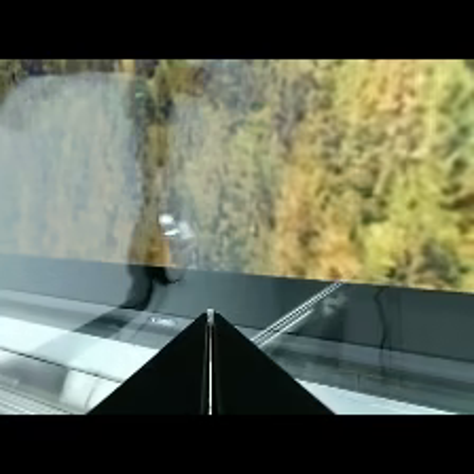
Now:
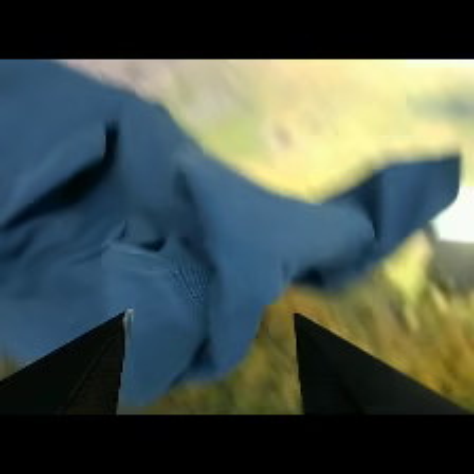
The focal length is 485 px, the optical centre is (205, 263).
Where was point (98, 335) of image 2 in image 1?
on the gripper
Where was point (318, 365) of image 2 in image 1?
on the gripper
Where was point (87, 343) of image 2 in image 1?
on the gripper
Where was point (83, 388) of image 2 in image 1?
on the gripper
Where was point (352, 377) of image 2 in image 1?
on the gripper
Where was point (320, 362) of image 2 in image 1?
on the gripper
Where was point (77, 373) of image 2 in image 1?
on the gripper
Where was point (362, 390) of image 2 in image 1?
on the gripper
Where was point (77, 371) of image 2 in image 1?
on the gripper
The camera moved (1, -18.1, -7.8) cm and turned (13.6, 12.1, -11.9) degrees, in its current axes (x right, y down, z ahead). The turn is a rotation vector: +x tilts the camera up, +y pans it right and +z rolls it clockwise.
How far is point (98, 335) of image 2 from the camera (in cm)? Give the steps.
In image 1: it moves with the camera, so can't triangulate
Estimated depth ≈ 17.0 cm
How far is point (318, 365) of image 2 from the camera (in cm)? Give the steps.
In image 1: it moves with the camera, so can't triangulate
Estimated depth ≈ 16.8 cm
